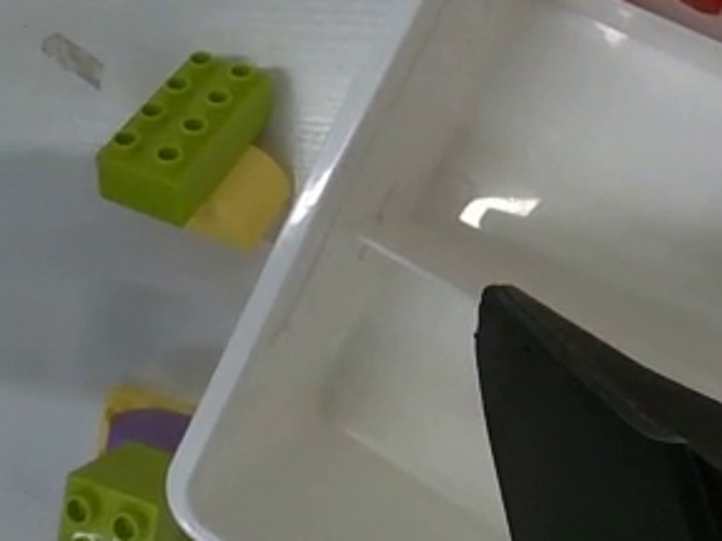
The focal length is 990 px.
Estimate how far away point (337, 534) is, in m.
0.288
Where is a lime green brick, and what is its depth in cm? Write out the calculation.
Pixel: (191, 131)
Endpoints: (147, 103), (226, 169)
Apparent size = sqrt((226 - 147)^2 + (169 - 103)^2) = 103 px
Real size: about 3.4 cm
Depth = focal length * real size / apparent size = 990 * 3.4 / 103 = 32.7 cm
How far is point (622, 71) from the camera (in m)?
0.307
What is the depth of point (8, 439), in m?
0.403
